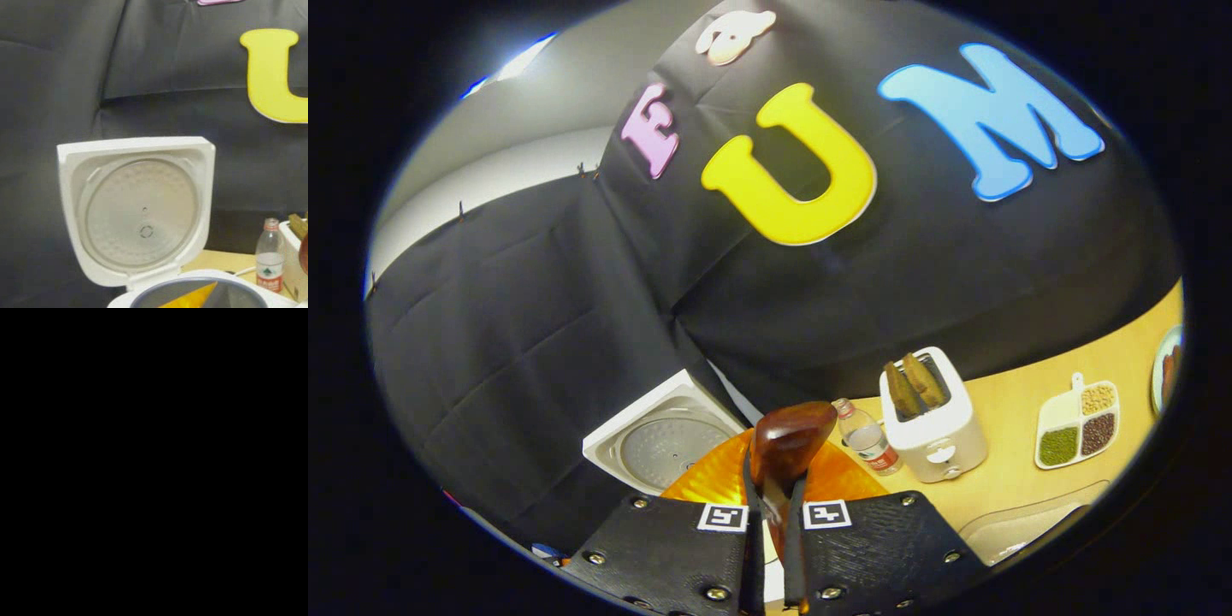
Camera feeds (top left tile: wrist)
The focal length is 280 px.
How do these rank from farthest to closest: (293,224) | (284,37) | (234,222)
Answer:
(234,222) > (284,37) > (293,224)

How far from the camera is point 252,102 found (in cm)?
74.2

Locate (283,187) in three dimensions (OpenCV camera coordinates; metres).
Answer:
(0.372, 0.112, 0.719)

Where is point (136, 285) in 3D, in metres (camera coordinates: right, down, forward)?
(-0.055, 0.250, 0.434)

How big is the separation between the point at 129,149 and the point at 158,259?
0.238 metres

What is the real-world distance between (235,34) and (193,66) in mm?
173

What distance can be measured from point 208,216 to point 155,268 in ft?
0.491

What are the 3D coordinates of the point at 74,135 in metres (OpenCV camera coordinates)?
(-0.275, -0.070, 0.896)

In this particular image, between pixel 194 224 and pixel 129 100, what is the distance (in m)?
0.607

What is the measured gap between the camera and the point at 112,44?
974 mm

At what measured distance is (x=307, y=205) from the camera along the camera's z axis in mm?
687

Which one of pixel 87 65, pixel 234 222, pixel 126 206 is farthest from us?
pixel 87 65

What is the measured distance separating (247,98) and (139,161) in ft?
1.645

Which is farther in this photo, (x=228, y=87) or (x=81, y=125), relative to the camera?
(x=81, y=125)

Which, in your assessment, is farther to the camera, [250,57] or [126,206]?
[250,57]

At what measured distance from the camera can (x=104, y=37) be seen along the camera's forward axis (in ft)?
3.098

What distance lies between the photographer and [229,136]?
0.785 meters

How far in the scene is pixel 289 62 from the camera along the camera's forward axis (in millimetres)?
684

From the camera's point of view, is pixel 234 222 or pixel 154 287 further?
pixel 234 222

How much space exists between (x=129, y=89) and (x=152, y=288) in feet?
2.409

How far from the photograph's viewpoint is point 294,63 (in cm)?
67.7

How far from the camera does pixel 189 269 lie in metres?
0.790

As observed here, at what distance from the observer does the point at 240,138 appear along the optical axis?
30.32 inches
